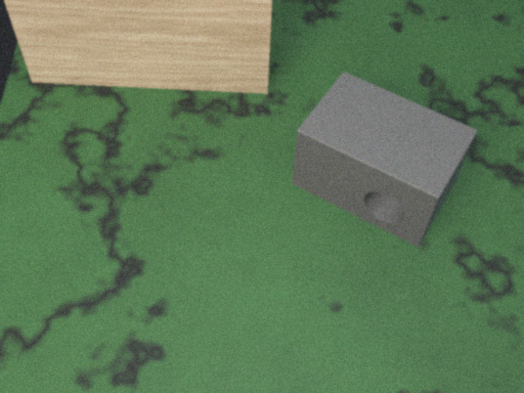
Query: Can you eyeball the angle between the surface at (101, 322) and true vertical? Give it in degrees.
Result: ~90 deg
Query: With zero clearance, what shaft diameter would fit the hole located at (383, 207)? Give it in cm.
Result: ~2 cm
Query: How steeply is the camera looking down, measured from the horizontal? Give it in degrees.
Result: ~54 deg
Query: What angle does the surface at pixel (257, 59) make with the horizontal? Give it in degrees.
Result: ~90 deg
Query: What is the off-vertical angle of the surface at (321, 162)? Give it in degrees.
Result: ~0 deg
